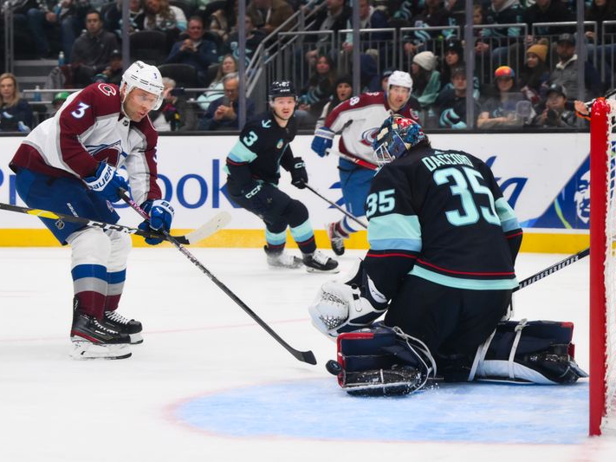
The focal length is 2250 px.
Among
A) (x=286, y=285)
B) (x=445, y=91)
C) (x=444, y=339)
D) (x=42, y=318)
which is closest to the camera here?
(x=444, y=339)

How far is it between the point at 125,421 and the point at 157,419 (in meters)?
0.09

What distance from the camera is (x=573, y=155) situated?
49.2 feet

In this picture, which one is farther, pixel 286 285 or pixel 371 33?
pixel 371 33

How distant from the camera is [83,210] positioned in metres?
8.13

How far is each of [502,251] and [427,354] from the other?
362mm

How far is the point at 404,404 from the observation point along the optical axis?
6.09 m

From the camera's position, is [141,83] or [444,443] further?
[141,83]

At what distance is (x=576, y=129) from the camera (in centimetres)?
1509

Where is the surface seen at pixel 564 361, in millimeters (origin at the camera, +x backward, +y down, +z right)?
(-6545, 380, 745)

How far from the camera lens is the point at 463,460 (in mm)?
4946

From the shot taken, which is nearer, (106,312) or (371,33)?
(106,312)

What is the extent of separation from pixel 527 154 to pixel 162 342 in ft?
23.2

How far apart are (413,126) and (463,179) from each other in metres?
0.31

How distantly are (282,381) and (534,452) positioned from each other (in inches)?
74.6

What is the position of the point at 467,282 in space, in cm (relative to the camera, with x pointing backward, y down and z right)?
(-627, 14, 44)

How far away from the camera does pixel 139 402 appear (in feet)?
20.6

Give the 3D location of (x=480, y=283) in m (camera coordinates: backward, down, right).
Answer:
(-6.29, 0.15, 0.48)

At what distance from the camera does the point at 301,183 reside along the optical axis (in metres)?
13.7

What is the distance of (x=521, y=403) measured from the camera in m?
6.10

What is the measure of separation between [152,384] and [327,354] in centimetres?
124

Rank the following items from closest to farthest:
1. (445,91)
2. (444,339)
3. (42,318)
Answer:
(444,339) → (42,318) → (445,91)

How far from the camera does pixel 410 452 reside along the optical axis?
5083 millimetres
